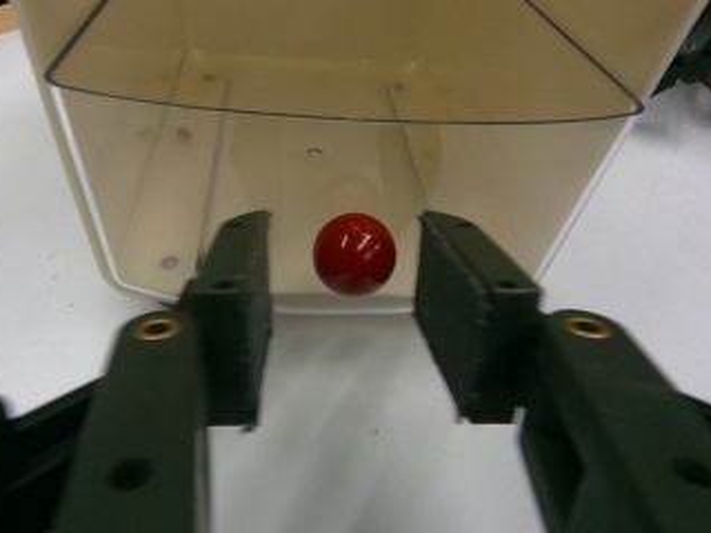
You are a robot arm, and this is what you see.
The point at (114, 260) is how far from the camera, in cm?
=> 12.3 cm
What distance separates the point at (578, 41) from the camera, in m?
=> 0.138 m
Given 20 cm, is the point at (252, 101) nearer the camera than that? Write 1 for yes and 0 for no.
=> 0
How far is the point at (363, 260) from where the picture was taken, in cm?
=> 10.2 cm
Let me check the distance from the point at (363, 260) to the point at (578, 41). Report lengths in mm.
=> 92 mm
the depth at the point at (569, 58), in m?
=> 0.142 m
